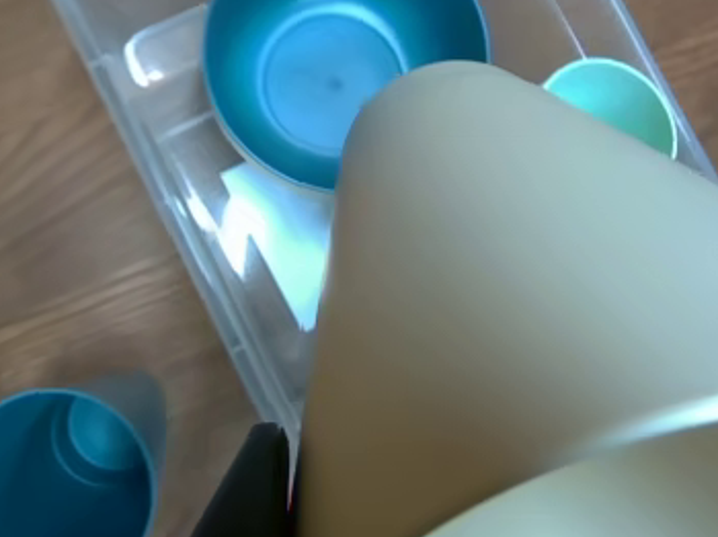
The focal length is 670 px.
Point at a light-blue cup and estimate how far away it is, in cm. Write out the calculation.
Location: (595, 83)
Edge pixels: (565, 66), (675, 125)
Size in the image = sqrt((675 - 565)**2 + (125 - 66)**2) = 125 px
True size ~ 6.6 cm
Distance from the camera = focal length * true size / size in the image = 670 * 6.6 / 125 = 35.4 cm
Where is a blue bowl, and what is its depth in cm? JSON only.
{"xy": [345, 7], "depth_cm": 45.1}
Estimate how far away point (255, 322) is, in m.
0.461
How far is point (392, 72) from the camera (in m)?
0.456
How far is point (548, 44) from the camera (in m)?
0.427
